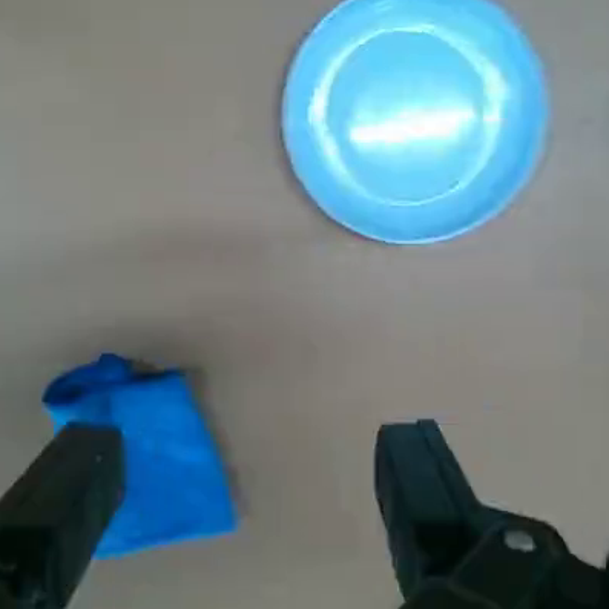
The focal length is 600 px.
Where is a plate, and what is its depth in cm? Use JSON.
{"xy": [414, 109], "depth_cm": 46.8}
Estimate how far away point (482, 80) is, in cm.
46.5
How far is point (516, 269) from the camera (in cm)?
48.8
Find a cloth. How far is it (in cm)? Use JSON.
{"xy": [146, 464], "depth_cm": 47.9}
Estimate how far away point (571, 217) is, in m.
0.484
